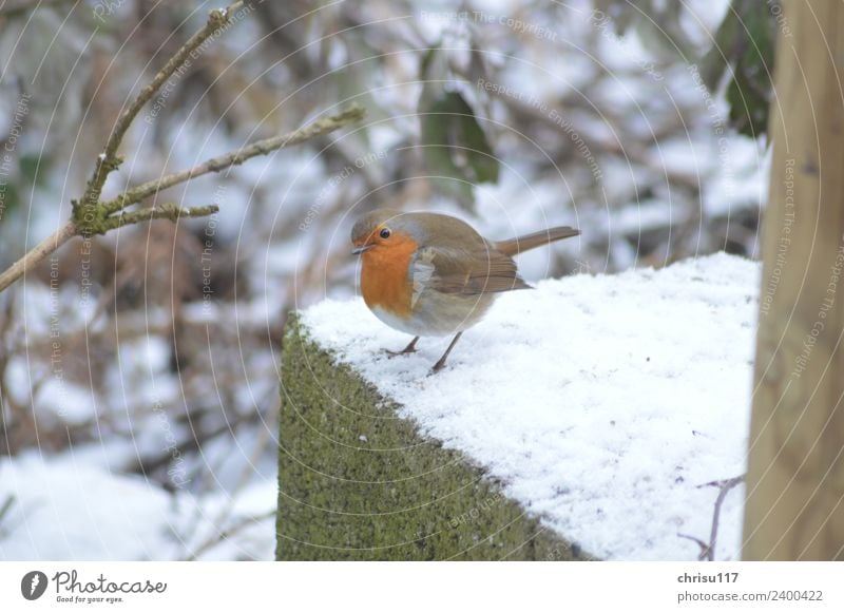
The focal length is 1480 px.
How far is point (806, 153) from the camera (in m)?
0.63
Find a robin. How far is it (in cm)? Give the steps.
Pixel: (436, 272)
Opposite edges: (362, 274), (579, 232)
Apparent span = √((579 - 362)² + (274 - 232)²) = 221 px
True span ≈ 12.2 cm
Depth = focal length · true span / apparent span = 1480 · 12.2 / 221 = 81.7 cm
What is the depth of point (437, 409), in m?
0.76
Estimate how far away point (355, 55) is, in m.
1.01
